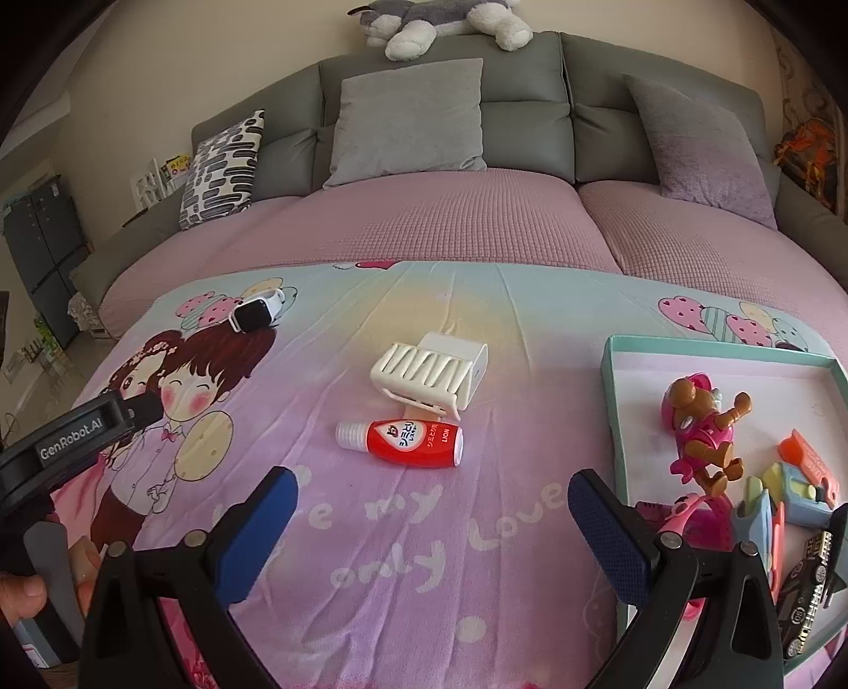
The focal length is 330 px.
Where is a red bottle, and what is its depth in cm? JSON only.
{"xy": [404, 441], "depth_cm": 17.4}
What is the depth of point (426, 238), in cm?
39.9
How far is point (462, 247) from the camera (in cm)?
37.7
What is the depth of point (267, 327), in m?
0.295
